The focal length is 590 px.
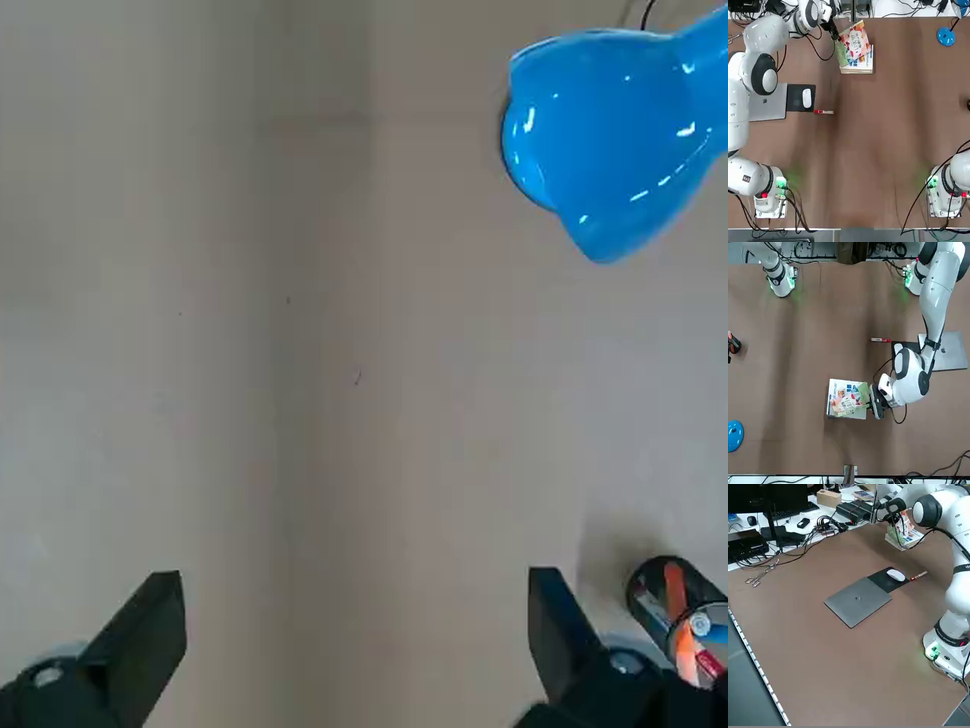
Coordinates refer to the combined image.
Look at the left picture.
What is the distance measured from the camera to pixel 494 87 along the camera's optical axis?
1.748ft

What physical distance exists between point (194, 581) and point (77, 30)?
530 mm

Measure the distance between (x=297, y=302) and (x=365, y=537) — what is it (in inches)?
9.52

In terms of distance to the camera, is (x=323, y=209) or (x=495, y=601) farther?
(x=495, y=601)

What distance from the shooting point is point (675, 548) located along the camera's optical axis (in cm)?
58.0

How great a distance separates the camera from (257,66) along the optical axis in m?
0.54

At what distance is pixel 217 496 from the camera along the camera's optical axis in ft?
1.92

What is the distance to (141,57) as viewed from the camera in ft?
1.77

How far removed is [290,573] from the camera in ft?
1.94

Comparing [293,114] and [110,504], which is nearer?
[293,114]

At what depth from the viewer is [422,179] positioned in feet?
1.79

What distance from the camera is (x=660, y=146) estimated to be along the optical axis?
0.23 m

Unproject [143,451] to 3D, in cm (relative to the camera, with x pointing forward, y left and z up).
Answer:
(58.2, 21.4, -8.5)

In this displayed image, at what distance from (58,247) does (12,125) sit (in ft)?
0.38

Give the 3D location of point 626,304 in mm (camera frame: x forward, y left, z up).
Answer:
(552, -252, 58)

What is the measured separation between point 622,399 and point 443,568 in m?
0.24
